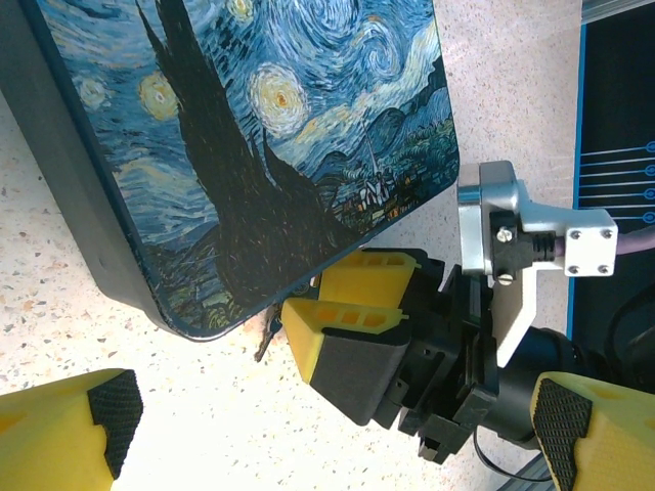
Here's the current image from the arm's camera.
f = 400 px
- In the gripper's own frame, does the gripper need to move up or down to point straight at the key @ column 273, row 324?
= down
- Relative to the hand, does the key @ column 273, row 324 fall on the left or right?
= left
